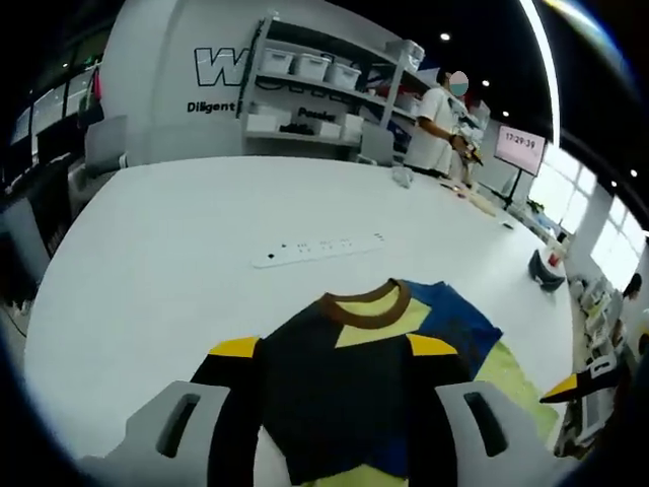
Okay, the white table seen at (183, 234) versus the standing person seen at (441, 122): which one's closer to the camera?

The white table.

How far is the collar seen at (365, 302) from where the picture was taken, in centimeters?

27.8 cm.

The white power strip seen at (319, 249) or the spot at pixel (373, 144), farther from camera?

The spot at pixel (373, 144).

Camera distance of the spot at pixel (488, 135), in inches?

144.1 in.

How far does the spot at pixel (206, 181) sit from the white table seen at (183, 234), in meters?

0.255 m.

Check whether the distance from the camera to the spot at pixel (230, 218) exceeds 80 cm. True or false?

False.

